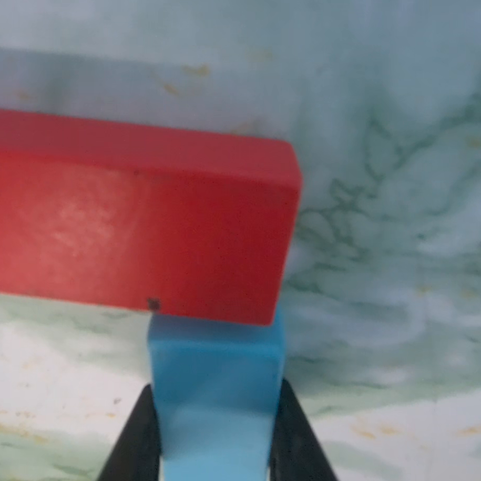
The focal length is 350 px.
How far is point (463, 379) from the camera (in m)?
0.09
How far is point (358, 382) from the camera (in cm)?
9.4
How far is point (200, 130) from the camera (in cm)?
6.4
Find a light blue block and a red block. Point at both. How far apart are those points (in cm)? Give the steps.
Light blue block: pixel (216, 363), depth ≈ 7.4 cm
Red block: pixel (135, 216), depth ≈ 5.6 cm
Difference across the image ≈ 3.2 cm
Depth difference = 7.4 - 5.6 = 1.8 cm
Total distance = sqrt(difference across the image^2 + depth difference^2) = sqrt(3.2^2 + 1.8^2) = 3.7 cm
